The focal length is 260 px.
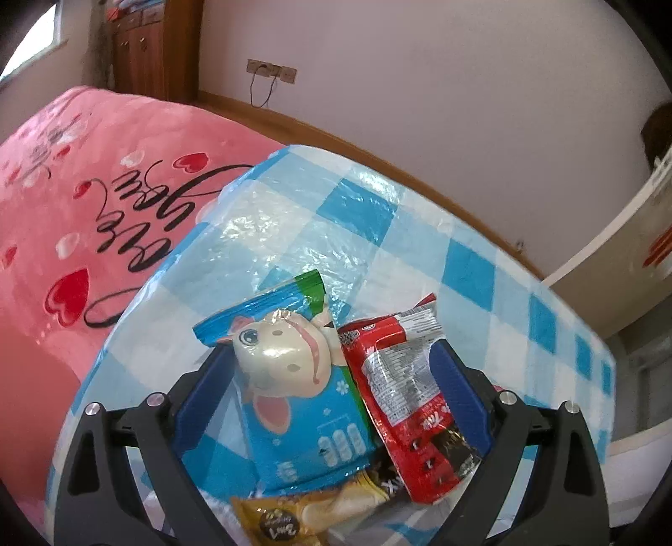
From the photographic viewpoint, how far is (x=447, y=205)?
121.6cm

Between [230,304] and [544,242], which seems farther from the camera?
[544,242]

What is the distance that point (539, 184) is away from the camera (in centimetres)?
84.5

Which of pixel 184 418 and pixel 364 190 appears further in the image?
pixel 364 190

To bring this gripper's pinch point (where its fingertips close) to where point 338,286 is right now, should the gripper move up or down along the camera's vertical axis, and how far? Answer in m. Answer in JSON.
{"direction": "up", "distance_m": 0.027}

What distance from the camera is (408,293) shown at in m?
0.18

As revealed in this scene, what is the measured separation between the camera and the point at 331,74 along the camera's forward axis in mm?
969

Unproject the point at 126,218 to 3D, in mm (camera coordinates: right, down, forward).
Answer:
(-284, -77, 267)

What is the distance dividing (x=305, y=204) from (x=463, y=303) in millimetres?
148

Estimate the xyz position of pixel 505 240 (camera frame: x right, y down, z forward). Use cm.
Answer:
(94.0, -18.7, 116.3)

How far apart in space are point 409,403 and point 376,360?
2.8 cm

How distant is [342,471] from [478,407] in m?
0.07

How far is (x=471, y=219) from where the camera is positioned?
1.20 metres

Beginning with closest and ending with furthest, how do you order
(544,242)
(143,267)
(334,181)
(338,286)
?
(338,286) → (334,181) → (143,267) → (544,242)

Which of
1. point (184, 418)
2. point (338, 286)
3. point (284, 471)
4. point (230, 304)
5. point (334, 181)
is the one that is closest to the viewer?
point (184, 418)

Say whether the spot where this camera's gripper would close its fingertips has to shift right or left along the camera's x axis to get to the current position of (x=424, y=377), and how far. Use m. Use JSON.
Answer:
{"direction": "right", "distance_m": 0.048}

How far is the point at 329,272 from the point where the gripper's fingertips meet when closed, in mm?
54

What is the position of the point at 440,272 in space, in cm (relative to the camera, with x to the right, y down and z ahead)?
(8.8, -0.2, 19.6)

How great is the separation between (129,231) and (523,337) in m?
0.46

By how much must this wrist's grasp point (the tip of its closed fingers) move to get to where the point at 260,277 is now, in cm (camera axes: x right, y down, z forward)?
(-4.5, -3.3, 2.7)

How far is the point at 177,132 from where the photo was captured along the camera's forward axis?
369 millimetres

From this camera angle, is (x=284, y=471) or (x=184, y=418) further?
(x=284, y=471)

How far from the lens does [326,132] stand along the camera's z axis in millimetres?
1242

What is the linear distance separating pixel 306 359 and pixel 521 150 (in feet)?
4.03

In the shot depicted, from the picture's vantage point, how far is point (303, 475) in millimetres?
87

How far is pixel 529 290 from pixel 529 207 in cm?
110.9

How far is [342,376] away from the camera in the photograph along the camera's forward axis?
11.5cm
